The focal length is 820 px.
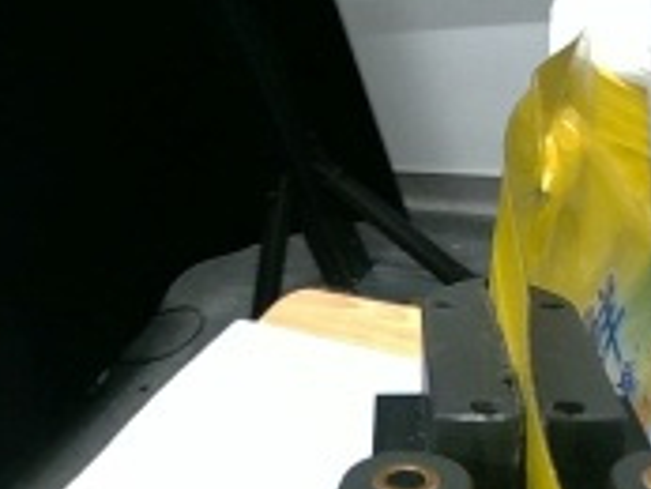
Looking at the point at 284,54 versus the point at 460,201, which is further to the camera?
the point at 460,201

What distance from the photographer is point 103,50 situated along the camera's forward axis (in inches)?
58.40

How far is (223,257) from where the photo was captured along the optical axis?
72.22 inches

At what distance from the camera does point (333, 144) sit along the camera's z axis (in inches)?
62.05

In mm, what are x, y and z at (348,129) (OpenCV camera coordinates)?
(46, -210, 1534)

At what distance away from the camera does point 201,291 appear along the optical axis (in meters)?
1.87

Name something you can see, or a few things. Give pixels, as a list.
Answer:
- pouch (585, 242)

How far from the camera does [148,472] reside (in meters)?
0.54

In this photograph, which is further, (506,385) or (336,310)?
(336,310)

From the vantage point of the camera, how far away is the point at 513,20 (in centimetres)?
146.4

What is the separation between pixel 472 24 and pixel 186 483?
120.5 centimetres

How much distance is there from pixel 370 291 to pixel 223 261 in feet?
1.17

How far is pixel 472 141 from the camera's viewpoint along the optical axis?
169.5cm

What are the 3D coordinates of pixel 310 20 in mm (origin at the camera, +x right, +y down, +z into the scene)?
(-21, -376, 1418)

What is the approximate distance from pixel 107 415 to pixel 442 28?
1009mm

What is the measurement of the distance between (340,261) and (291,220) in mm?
142

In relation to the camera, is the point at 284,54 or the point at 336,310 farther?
the point at 284,54

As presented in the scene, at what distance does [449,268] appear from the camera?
153.1 cm
